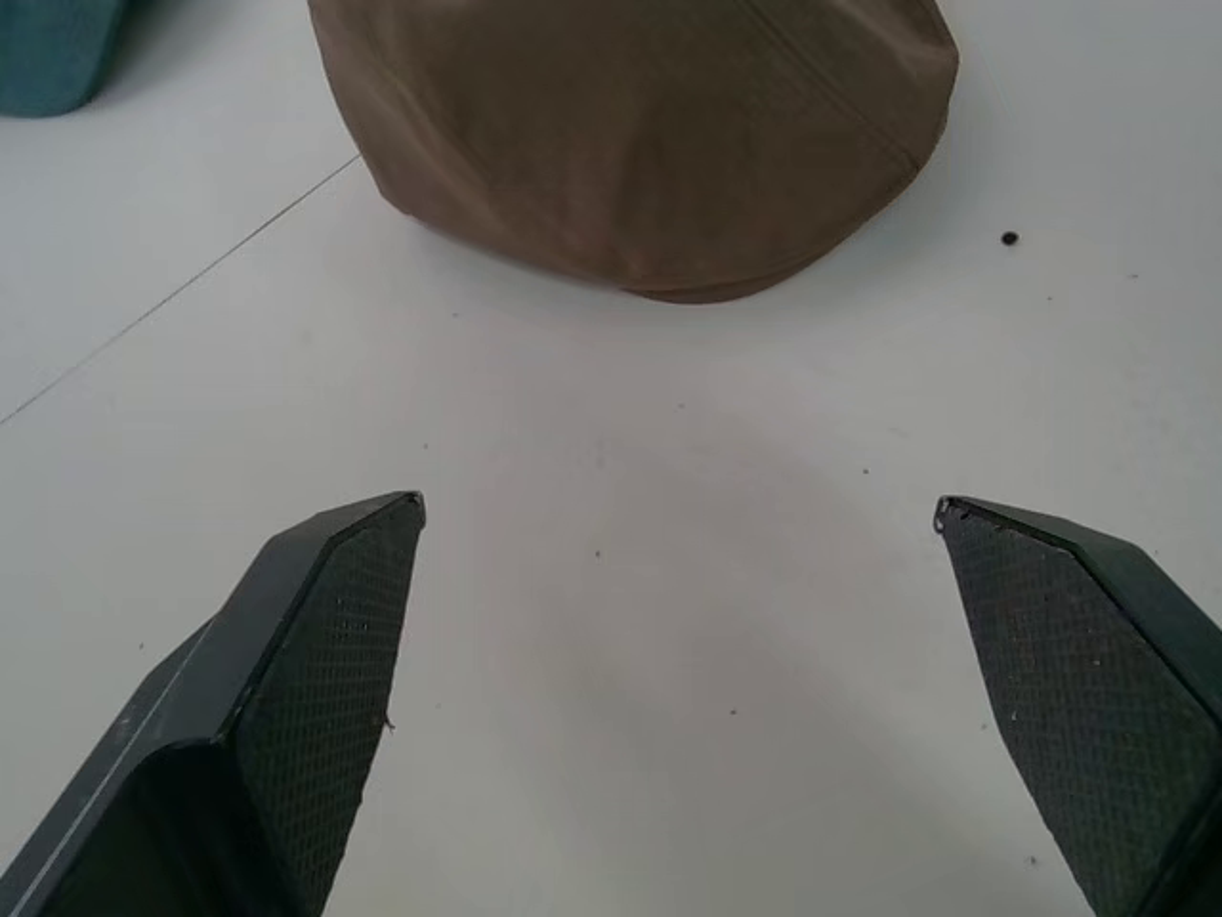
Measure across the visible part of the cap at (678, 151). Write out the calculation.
Actual span ≈ 21.0 cm
Edges: (361, 151), (932, 151)
Span in pixels = 932 - 361 = 571 px
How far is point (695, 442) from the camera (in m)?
0.231
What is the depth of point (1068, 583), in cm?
7.6
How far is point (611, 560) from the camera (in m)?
0.210
